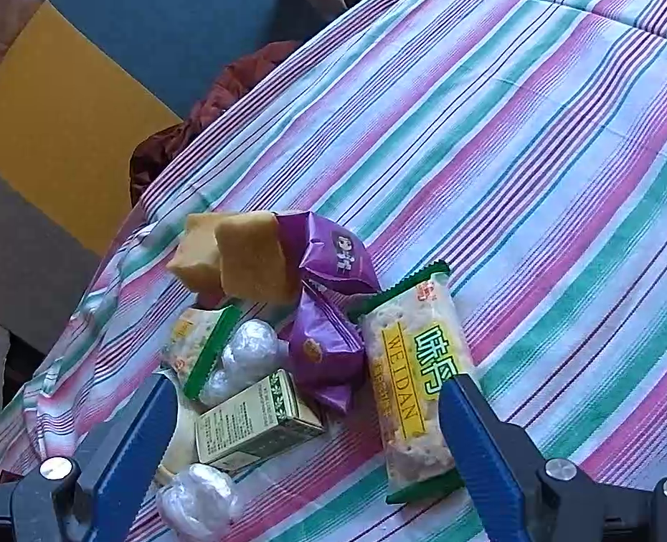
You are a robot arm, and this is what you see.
What's the range from the camera to the purple packet located at (324, 352)? Report lengths in mm. Digits only. 203
If I'm looking through this camera, how far away is the spot at pixel (633, 416)? Report lengths in mm. Digits only. 140
What depth would a depth sensor at the camera report for the long green-edged bar located at (414, 382)? Report lengths in mm. Digits only. 190
